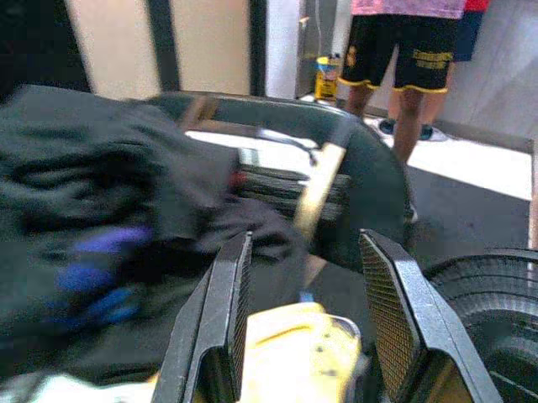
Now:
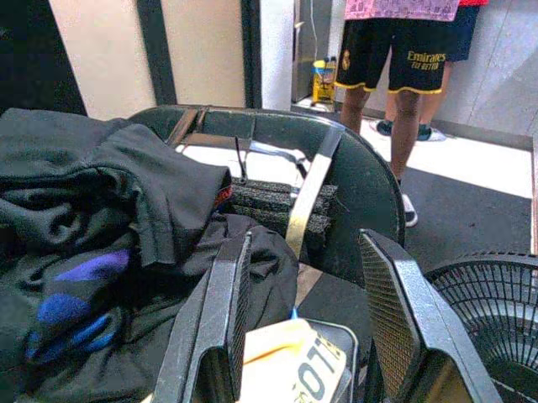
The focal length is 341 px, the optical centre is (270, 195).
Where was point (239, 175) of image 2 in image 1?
[248, 162]
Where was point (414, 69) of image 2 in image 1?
[419, 67]
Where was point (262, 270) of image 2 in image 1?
[276, 253]
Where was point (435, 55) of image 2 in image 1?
[441, 54]
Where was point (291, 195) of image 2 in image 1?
[300, 183]
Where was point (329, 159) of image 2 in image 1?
[341, 149]
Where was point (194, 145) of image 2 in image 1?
[204, 131]
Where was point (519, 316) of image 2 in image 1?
[521, 310]
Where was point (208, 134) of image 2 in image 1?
[219, 121]
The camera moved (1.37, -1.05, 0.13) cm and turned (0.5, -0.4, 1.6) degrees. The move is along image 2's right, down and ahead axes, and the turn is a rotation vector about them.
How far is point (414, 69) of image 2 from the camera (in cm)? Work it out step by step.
Same point in image 1: (419, 67)
Lens distortion: small
With the camera's turn undone = (419, 67) rotated by (-0.5, 0.4, -1.6) degrees = (418, 66)
Shift in x = 418 - 414 = 4 px, too small to triangulate
Estimated depth ≈ 102.0 cm
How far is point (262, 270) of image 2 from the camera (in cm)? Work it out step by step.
Same point in image 1: (276, 253)
Lens distortion: small
With the camera's turn undone = (276, 253) rotated by (-0.5, 0.4, -1.6) degrees = (280, 256)
Shift in x = 280 - 262 = 18 px
Pixels from centre = 280 - 270 = 10 px
Depth = (focal length * move right - pixels from centre * move ahead) / shift = (341 * 1.37 - 10 * 0.13) / 18 = (467.17 - 1.3) / 18 = 465.87 / 18 = 25.9 cm
